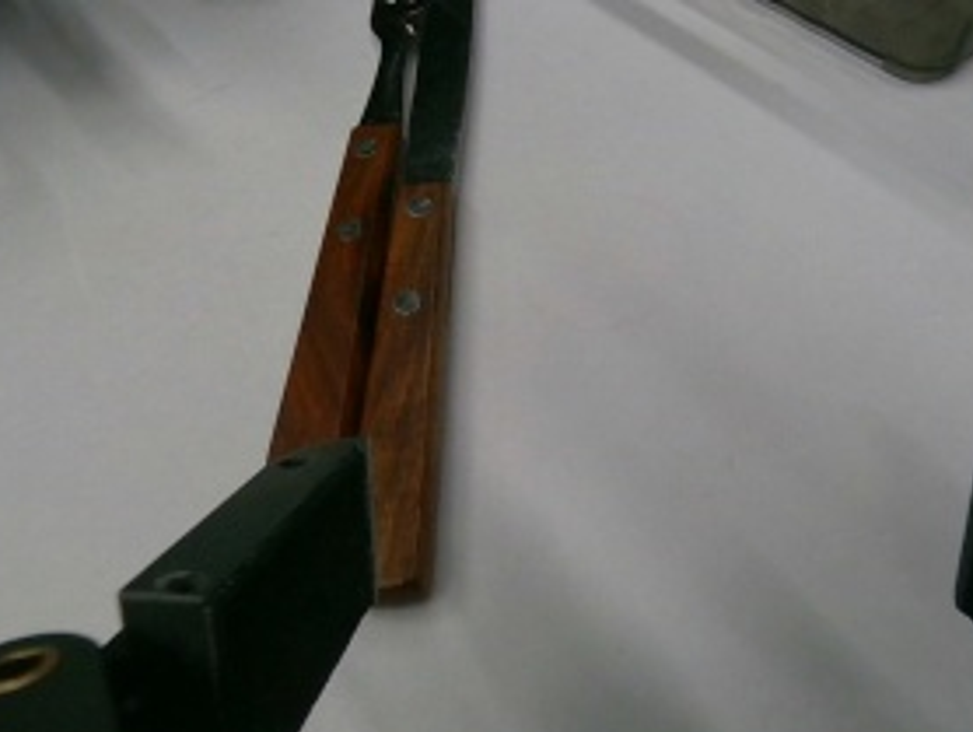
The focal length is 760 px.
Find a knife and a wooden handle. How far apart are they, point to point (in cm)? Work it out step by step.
Knife: pixel (365, 369), depth ≈ 15.4 cm
Wooden handle: pixel (320, 408), depth ≈ 14.3 cm
Gap in the image plane ≈ 1.0 cm
Depth gap = 15.4 - 14.3 = 1.1 cm
Total distance = √(gap in the image plane² + depth gap²) = √(1.0² + 1.1²) = 1.5 cm
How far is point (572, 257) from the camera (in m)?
0.170
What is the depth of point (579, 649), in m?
0.126
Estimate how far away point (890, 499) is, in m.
0.134
